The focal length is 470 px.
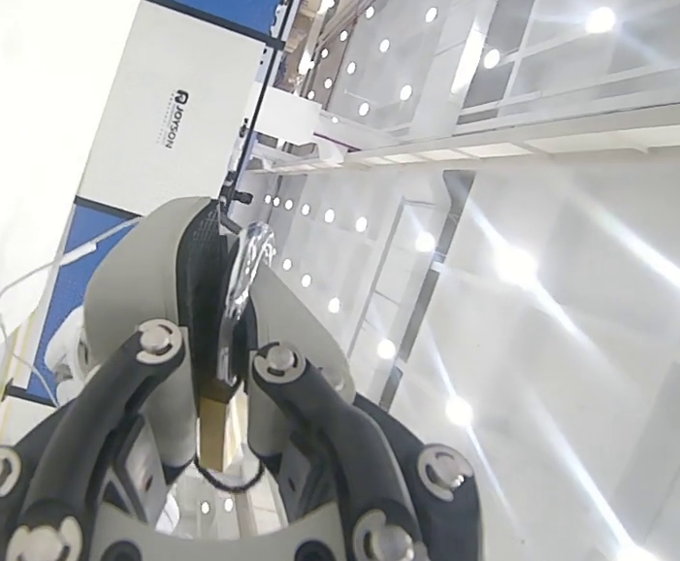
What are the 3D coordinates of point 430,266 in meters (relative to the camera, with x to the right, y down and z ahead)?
(1.332, -0.224, 7.501)

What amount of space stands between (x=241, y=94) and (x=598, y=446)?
527.7 cm

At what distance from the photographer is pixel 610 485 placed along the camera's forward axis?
5538 mm

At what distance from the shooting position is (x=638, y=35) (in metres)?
5.680

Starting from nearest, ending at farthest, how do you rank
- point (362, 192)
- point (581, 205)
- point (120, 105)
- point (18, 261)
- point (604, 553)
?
point (18, 261) < point (120, 105) < point (604, 553) < point (581, 205) < point (362, 192)

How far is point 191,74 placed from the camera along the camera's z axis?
9.268 feet

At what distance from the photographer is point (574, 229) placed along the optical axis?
6.314 metres

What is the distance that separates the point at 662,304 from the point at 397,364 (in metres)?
3.337

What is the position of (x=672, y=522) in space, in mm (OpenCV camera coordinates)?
(3164, 2315, 5147)

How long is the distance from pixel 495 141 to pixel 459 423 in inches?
150.15

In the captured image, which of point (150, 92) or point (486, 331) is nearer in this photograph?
point (150, 92)

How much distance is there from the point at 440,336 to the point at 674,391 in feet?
8.677

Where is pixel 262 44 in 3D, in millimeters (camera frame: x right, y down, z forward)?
(-485, -1556, 2913)

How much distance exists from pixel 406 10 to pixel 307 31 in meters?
1.891

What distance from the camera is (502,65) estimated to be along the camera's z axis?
679.3 cm

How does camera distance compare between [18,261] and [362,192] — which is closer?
[18,261]

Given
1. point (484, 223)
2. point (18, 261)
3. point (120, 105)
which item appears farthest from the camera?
point (484, 223)

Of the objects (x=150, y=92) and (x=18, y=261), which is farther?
(x=150, y=92)

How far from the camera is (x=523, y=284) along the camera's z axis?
6570 millimetres

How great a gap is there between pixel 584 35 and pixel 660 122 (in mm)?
1464

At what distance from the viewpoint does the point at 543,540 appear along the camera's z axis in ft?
19.013

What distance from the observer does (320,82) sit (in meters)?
8.873

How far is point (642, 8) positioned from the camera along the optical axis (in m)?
5.610
